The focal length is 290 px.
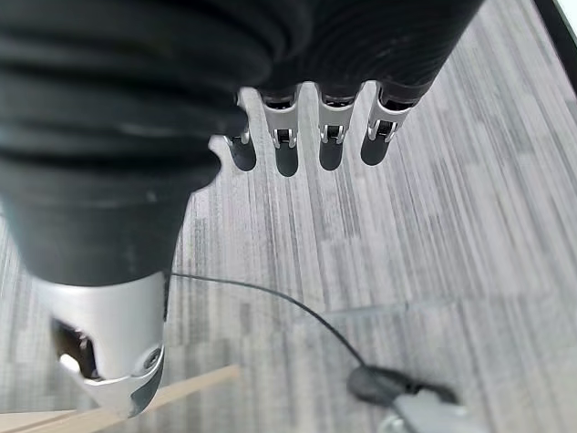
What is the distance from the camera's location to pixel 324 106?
5.13 inches

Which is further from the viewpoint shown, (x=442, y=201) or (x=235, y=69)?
(x=442, y=201)

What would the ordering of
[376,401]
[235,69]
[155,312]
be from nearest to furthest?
[235,69], [155,312], [376,401]

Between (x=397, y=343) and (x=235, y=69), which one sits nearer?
(x=235, y=69)

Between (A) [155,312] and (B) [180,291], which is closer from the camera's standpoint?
(A) [155,312]

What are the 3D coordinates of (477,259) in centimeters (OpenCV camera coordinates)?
(35.9, 8.3, 56.5)

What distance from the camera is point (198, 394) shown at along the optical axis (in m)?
0.56

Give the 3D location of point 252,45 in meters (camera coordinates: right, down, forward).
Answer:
(-0.006, -0.030, 0.052)

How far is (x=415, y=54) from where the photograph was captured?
75 mm

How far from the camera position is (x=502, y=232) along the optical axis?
1.880ft

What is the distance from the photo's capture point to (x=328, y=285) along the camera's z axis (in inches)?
23.22

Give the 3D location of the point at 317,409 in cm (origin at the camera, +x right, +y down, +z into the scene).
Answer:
(5.4, 36.3, 52.6)

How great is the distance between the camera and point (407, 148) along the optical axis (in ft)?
2.14

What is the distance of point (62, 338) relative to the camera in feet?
0.23

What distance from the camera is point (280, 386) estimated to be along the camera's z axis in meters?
0.55

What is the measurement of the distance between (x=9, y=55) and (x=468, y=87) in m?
0.81

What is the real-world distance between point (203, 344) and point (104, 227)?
2.026ft

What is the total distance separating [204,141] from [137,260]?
0.03m

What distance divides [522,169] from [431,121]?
0.20 meters

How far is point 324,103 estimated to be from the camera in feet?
0.42

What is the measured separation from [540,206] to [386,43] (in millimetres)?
687

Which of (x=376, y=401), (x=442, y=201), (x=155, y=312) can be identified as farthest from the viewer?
(x=442, y=201)

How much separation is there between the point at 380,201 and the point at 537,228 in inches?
11.30
